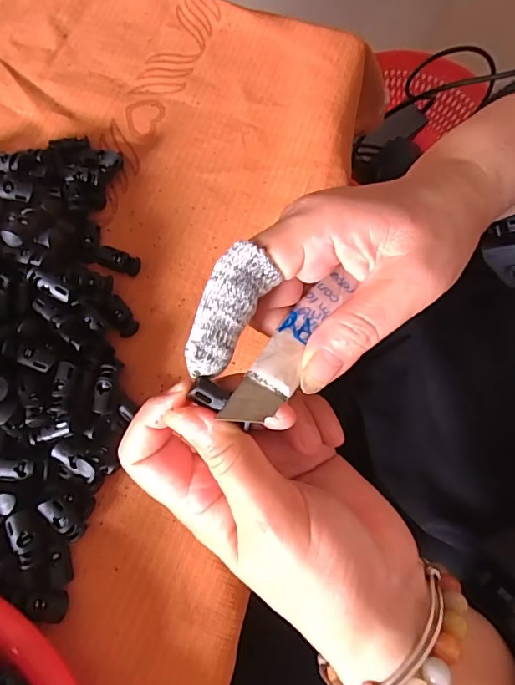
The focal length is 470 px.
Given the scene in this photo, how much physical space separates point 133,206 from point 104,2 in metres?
0.20

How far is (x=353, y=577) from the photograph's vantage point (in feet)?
0.56

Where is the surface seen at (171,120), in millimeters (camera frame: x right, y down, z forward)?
(-66, -167, 338)

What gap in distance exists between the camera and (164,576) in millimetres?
248

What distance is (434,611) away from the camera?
0.19 meters

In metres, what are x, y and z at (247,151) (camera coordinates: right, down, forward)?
(-0.009, -0.140, 0.335)

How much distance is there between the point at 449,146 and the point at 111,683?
1.000ft

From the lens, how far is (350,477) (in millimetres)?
216

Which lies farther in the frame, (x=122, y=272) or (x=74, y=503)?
(x=122, y=272)

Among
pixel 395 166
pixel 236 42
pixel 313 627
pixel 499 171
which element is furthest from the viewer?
pixel 395 166

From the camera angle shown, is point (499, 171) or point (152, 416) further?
point (499, 171)

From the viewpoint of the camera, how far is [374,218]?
0.18 m

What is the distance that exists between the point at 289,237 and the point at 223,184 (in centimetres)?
16.9

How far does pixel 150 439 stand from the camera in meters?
0.18

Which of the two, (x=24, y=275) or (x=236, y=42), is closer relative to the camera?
(x=24, y=275)

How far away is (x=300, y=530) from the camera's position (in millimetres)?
167

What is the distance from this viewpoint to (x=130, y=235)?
309mm

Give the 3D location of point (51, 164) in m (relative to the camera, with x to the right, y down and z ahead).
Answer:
(-0.136, -0.117, 0.292)

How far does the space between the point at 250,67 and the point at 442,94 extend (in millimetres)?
455

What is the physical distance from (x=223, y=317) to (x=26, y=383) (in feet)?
0.44

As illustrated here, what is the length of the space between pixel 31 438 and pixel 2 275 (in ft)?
0.30

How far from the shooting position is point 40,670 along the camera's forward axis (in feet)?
0.70

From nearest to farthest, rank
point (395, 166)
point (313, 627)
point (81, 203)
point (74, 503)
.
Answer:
point (313, 627) < point (74, 503) < point (81, 203) < point (395, 166)
